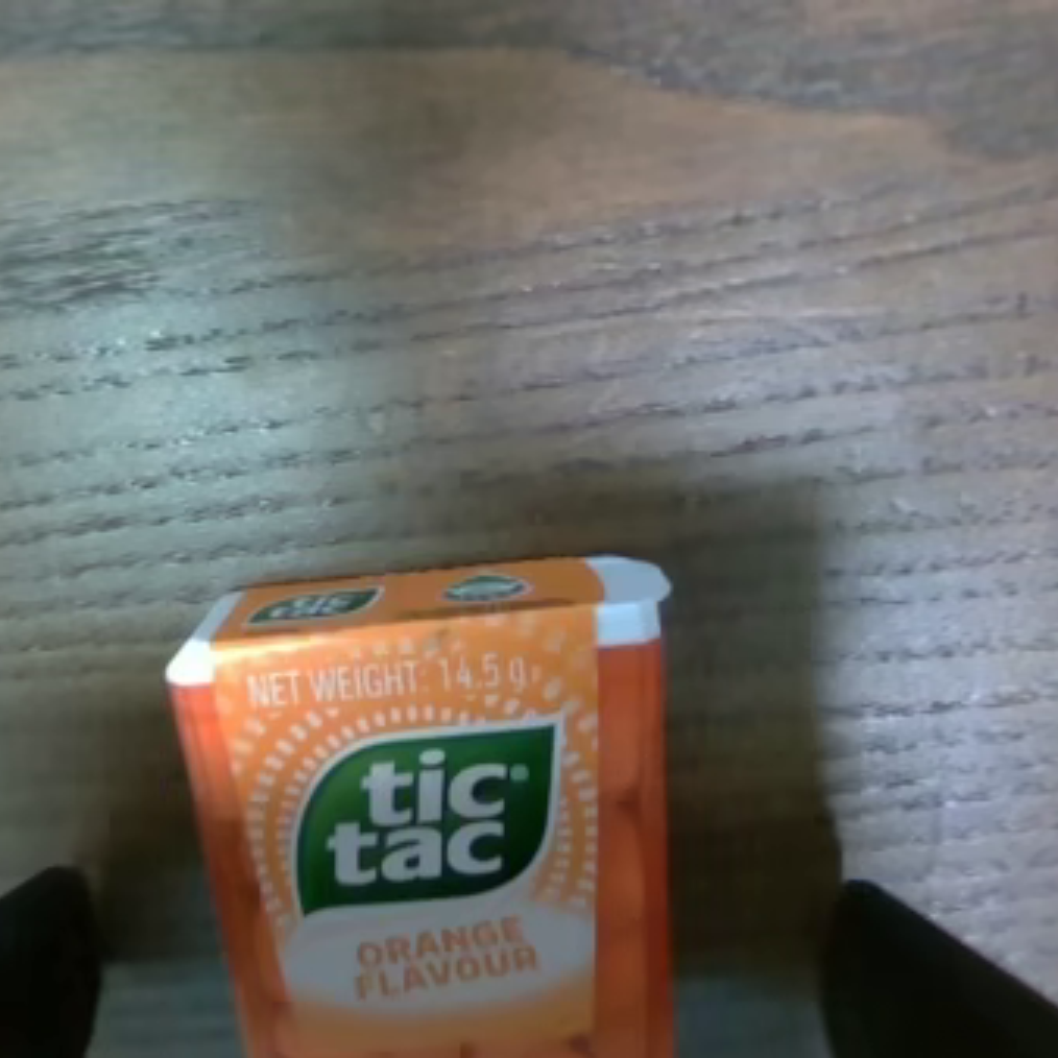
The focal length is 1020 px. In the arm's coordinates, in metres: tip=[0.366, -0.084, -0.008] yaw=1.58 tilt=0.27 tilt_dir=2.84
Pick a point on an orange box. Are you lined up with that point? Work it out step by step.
Orange box: at (433, 831)
Where the gripper would land: (442, 942)
Gap right in the image ≈ -0.001 m
Gap up in the image ≈ 0.018 m
Image right, in the arm's axes = (cos(yaw), sin(yaw)) = (cos(1.58), sin(1.58)) = (-0.009, 1.000)
Image up, in the arm's axes = (-sin(yaw), cos(yaw)) = (-1.000, -0.009)
Move = gap right * image right + gap up * image up = -0.001 * (-0.009, 1.000) + 0.018 * (-1.000, -0.009) = (-0.018, -0.001) m
Goal = tip + move = (0.366, -0.084) + (-0.018, -0.001) = (0.348, -0.085) m
Distance to move = sqrt((-0.018)^2 + (-0.001)^2) = 0.018 m
Lined up (within 0.02 m)? 0.018 < 0.02, so yes
